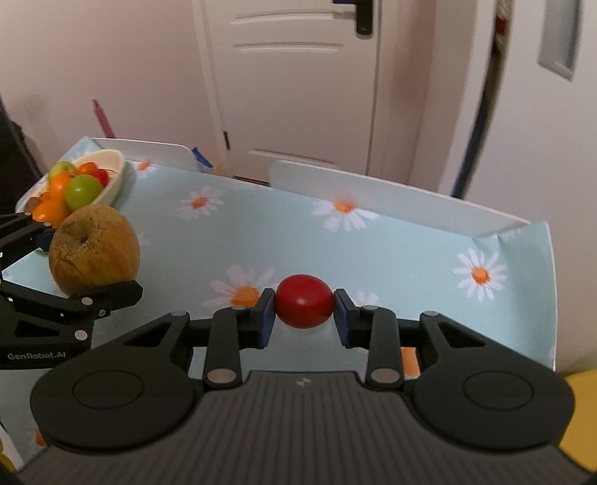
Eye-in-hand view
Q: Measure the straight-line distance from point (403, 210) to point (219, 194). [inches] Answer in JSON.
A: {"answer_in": 7.5}
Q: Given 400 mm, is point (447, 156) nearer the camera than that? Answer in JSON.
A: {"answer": true}
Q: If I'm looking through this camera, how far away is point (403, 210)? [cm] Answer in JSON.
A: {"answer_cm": 24.8}
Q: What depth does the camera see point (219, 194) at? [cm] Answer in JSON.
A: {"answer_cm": 29.3}
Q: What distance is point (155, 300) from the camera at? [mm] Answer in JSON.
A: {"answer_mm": 205}
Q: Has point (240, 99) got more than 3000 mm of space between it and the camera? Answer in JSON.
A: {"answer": false}
